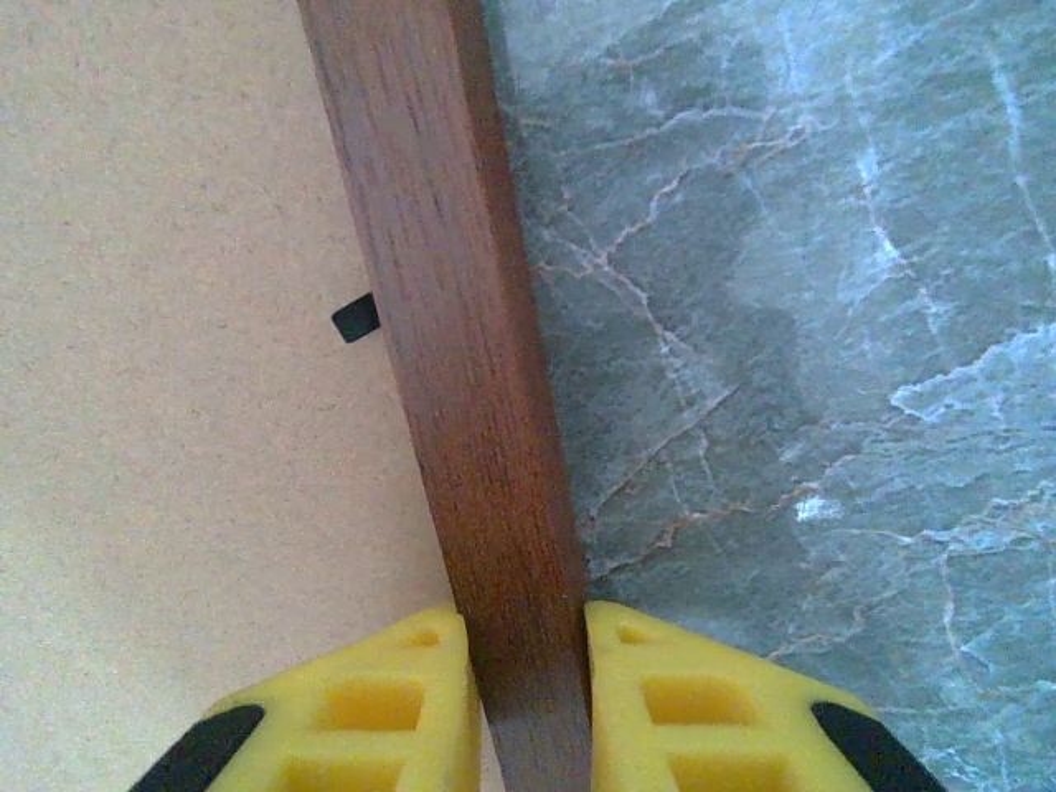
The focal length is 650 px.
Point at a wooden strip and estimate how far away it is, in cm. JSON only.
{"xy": [401, 65], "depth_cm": 6.5}
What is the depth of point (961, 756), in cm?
10.0
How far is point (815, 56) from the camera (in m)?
0.071
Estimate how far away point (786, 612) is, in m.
0.095
